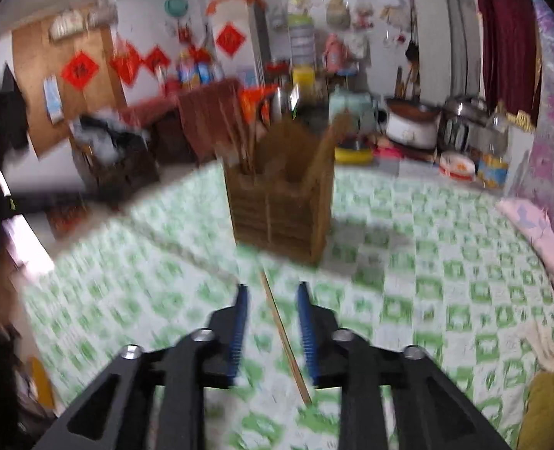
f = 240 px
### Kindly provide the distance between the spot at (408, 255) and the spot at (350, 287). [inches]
Roughly 4.9 inches.

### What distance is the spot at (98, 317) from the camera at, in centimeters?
Roughly 25.4 centimeters.

